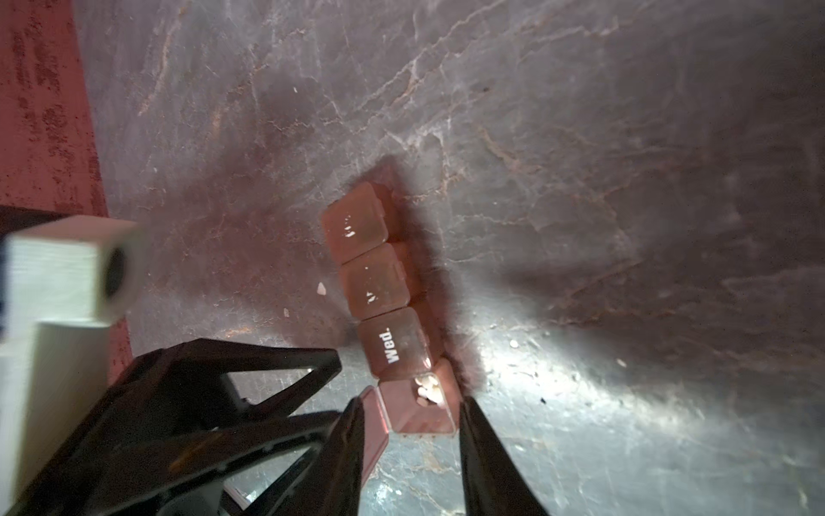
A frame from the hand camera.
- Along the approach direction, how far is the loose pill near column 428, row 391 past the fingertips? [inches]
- 1.1 in in the pointing direction.
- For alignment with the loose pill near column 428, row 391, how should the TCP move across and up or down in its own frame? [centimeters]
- Move the gripper 1.1 cm right and 2.4 cm down.
